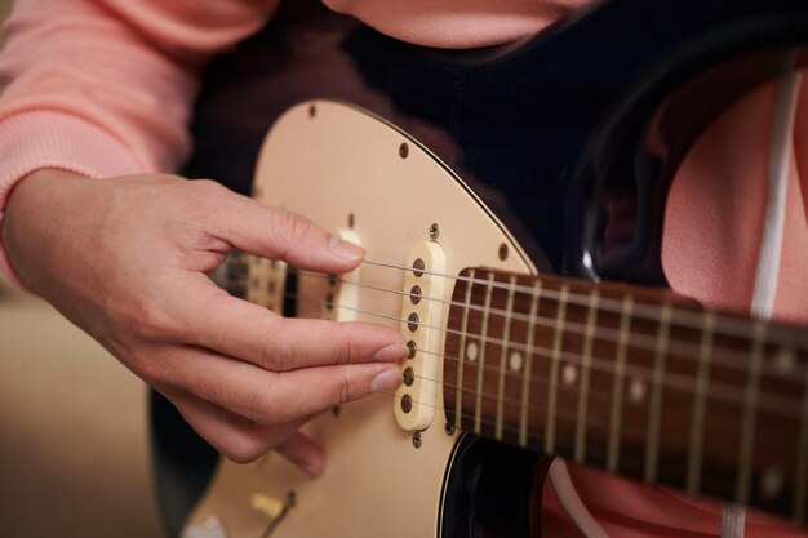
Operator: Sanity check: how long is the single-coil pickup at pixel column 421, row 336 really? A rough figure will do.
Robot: 7 cm
